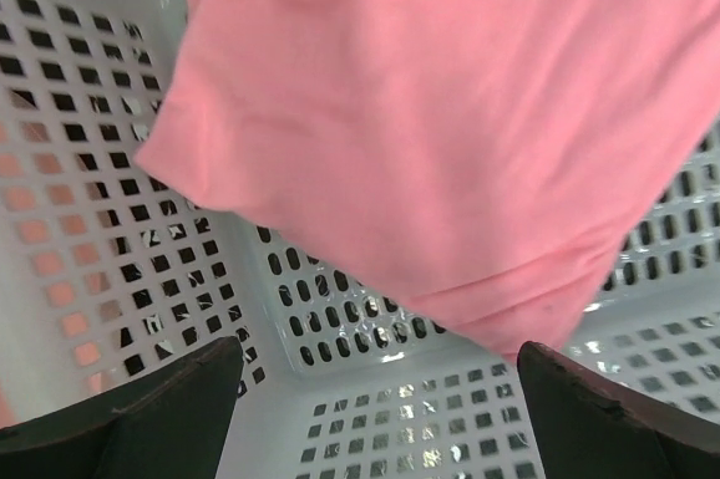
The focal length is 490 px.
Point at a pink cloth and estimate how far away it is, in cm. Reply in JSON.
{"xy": [464, 144], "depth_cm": 18.5}
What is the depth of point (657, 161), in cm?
18.1
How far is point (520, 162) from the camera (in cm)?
18.3
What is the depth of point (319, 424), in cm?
21.2
